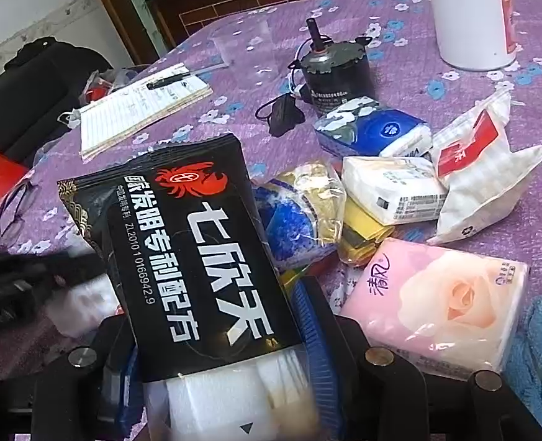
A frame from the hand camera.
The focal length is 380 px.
Input: what is distance of the surface at (x=449, y=82) to the camera
In centimeters, please.
Output: 30.6
Input: Distance to the surface at (x=61, y=304) exceeds distance to the surface at (x=466, y=345) by how much (centimeters)?
Output: 6.7
Input: From where the camera sits, does the surface at (x=296, y=418) lie nearer than the surface at (x=342, y=6)?
Output: Yes.
Input: Let me know whether the surface at (x=94, y=231) is farther from the camera than 20 cm.
Output: No.
Input: Estimate how far from the lens the surface at (x=534, y=189) is. In centimeters, please.
Output: 19.3
Input: In the actual world, the surface at (x=342, y=6) is how far from the surface at (x=449, y=82) (centimeters)?
Output: 33.2
Input: Let me check the distance from the surface at (x=466, y=345) to the surface at (x=61, y=304). In centimeters, please.
Output: 20.5
